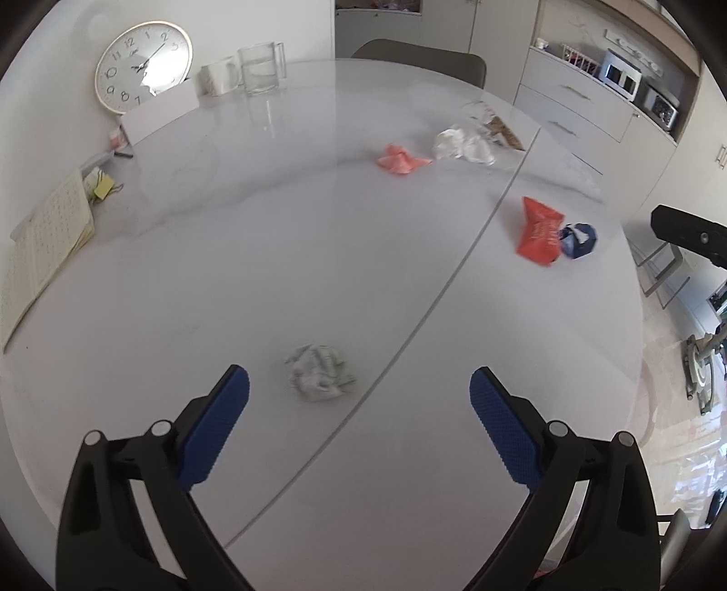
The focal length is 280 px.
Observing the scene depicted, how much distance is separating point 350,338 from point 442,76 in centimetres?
84.2

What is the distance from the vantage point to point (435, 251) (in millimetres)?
239

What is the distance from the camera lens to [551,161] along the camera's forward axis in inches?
14.47

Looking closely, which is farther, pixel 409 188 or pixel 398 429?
pixel 409 188

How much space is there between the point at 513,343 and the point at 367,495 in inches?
6.03

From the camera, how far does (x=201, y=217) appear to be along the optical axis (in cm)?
26.0

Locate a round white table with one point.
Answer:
(273, 255)

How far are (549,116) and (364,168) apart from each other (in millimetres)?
1923

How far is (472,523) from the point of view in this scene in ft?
0.414

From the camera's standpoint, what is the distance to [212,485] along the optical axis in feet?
0.443

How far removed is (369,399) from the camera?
173 millimetres

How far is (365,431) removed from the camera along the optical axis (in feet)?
0.532

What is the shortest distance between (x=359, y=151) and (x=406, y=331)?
24.7cm

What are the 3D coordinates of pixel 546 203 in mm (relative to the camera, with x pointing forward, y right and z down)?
(294, 248, -122)

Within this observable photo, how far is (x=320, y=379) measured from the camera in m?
0.163

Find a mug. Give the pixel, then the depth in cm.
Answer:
(221, 77), 47.1 cm

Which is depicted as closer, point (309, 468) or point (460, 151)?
point (309, 468)

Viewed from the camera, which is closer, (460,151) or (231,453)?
(231,453)

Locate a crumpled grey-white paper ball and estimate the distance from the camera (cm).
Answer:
(321,373), 16.6 cm

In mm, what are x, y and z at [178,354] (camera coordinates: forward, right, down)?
(182, -140, 45)
